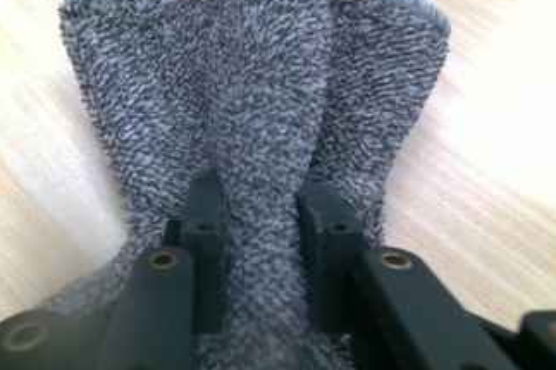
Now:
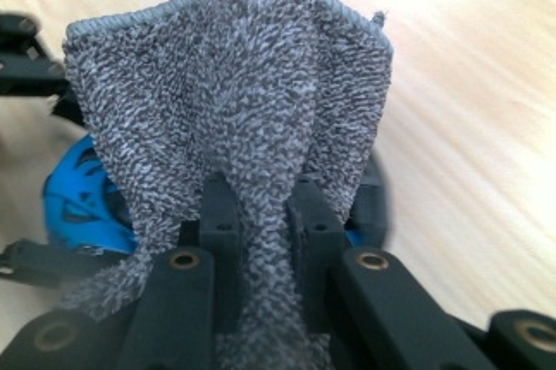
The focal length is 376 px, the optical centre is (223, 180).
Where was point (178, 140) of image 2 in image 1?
moved
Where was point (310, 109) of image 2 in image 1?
moved
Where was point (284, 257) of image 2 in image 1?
moved
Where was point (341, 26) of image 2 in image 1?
moved
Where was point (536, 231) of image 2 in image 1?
out of view
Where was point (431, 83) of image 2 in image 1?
out of view
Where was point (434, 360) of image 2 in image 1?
on the gripper
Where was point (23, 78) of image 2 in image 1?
moved
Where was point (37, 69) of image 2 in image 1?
moved
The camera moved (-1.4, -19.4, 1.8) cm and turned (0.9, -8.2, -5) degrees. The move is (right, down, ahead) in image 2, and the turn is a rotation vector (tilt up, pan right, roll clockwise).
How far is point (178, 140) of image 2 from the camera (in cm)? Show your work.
In image 1: it moved, so can't triangulate
Depth ≈ 10.2 cm
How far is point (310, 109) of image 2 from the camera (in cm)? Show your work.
In image 1: it moved, so can't triangulate
Depth ≈ 9.3 cm
